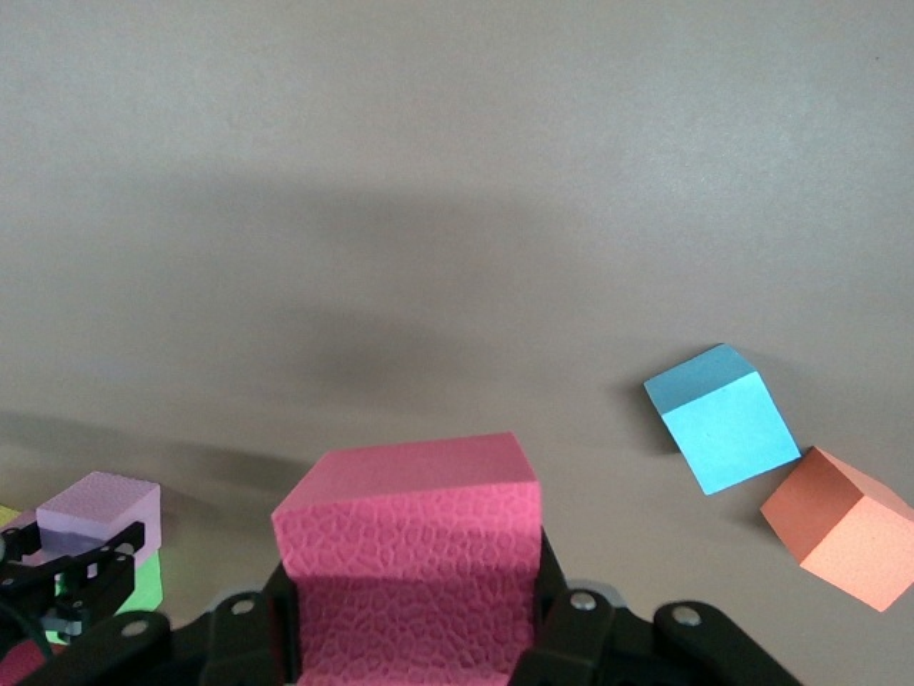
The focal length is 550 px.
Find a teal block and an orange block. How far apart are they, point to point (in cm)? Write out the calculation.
Teal block: pixel (721, 419), depth: about 31.7 cm
Orange block: pixel (843, 525), depth: about 32.1 cm
Offset across the image: about 9.7 cm
Depth offset = 32.1 - 31.7 = 0.4 cm
Straight-line distance = sqrt(offset across the image^2 + depth offset^2) = sqrt(9.7^2 + 0.4^2) = 9.7 cm
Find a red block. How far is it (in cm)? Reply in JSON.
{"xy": [412, 563], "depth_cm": 12.3}
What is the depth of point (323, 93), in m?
0.353
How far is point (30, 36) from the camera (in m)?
0.370
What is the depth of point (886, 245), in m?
0.330
